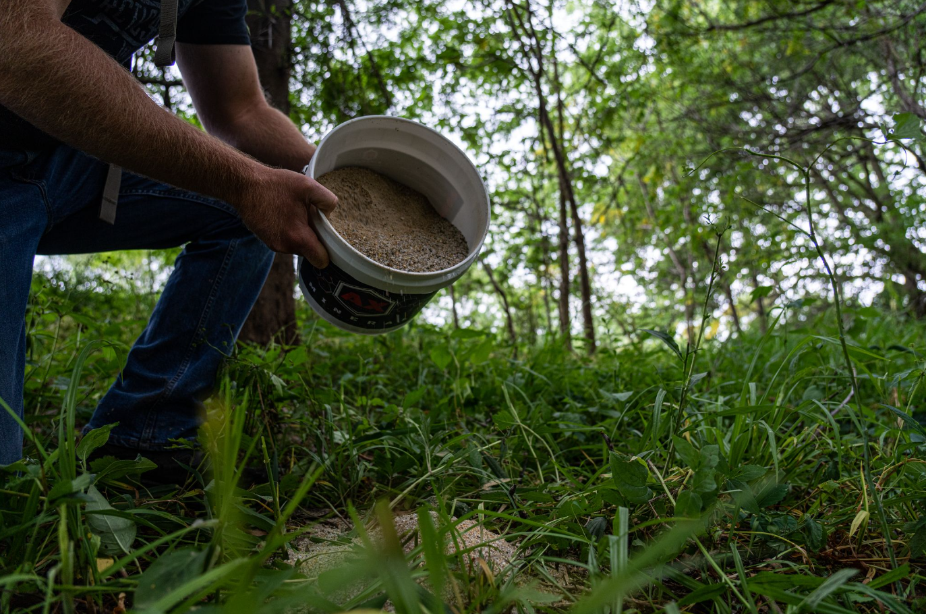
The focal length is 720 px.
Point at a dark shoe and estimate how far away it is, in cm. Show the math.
Position in the image: (164, 461)
Edge pixels: (92, 453), (206, 469)
Size in pixels = sqrt((206 - 92)^2 + (469 - 453)^2) = 115 px
Physical size ≈ 16.2 cm
Depth = focal length * physical size / size in pixels = 720 * 16.2 / 115 = 101.4 cm
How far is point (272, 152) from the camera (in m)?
1.210
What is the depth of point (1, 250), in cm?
86.4
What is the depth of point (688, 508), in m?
0.729
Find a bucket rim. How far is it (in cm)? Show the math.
Position in the image: (385, 266)
Edge pixels: (335, 126), (467, 268)
Size in pixels = sqrt((467 - 335)^2 + (268 - 126)^2) = 194 px
Physical size ≈ 25.2 cm
Depth = focal length * physical size / size in pixels = 720 * 25.2 / 194 = 93.5 cm
